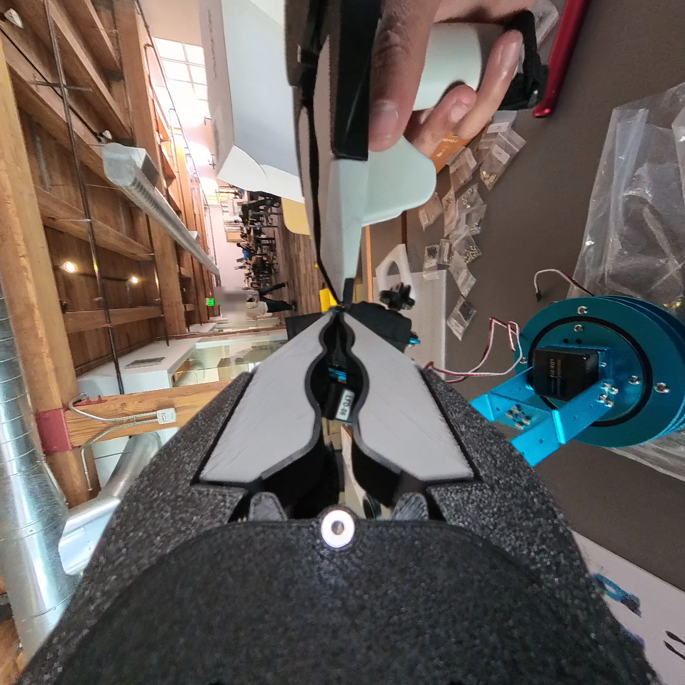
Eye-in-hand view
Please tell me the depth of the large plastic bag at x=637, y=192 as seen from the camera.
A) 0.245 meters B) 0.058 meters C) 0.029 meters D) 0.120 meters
A
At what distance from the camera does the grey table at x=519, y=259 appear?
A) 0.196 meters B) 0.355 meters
B
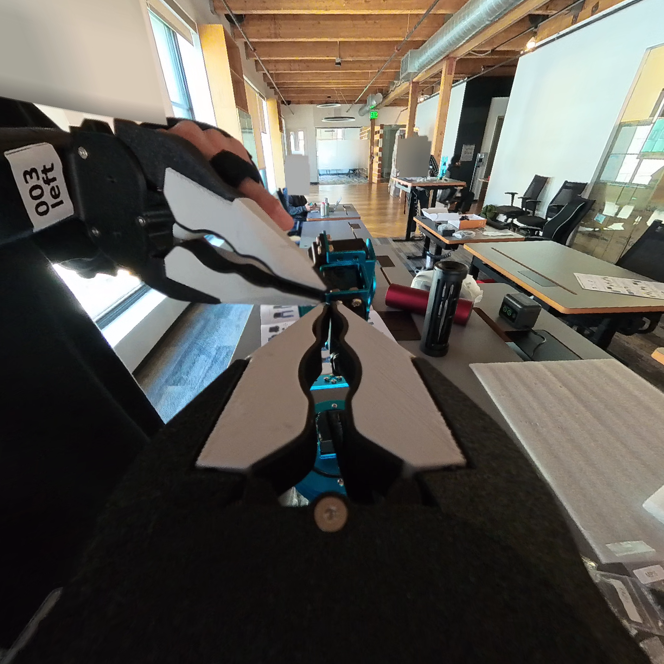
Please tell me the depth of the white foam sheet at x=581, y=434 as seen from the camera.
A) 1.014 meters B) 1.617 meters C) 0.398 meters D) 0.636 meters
C
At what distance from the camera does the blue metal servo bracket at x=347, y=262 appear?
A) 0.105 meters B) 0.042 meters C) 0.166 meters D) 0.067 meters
C
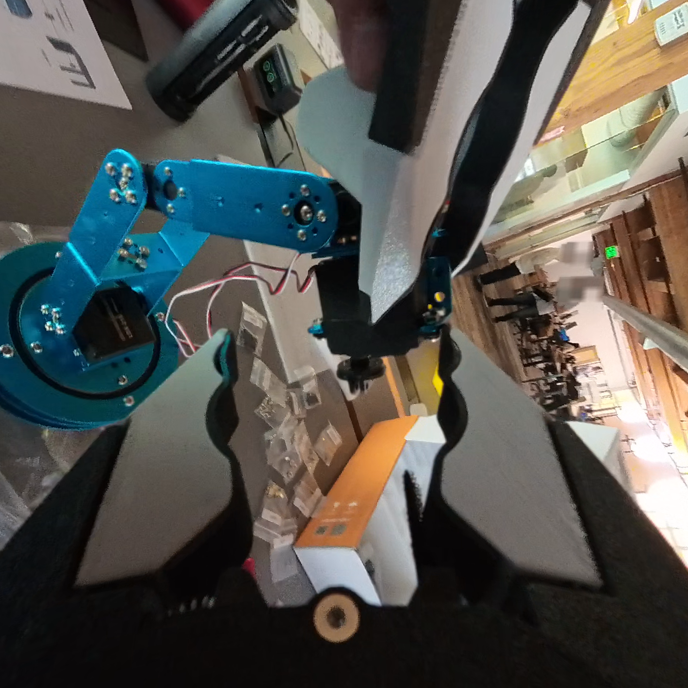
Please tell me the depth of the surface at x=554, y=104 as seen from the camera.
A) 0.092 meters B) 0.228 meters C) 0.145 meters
C
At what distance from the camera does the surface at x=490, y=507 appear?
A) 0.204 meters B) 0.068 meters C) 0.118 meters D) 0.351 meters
B
